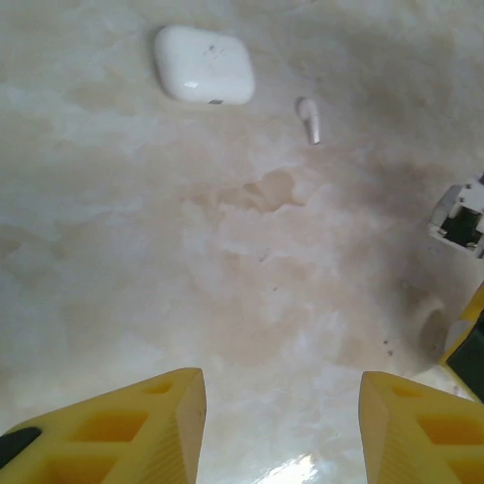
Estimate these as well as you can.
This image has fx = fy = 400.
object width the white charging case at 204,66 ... 0.056 m
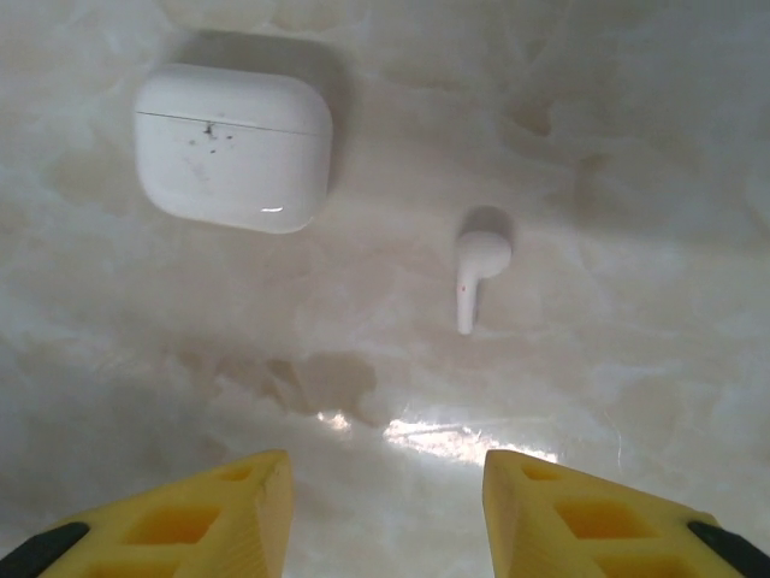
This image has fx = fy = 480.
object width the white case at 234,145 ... 0.057 m
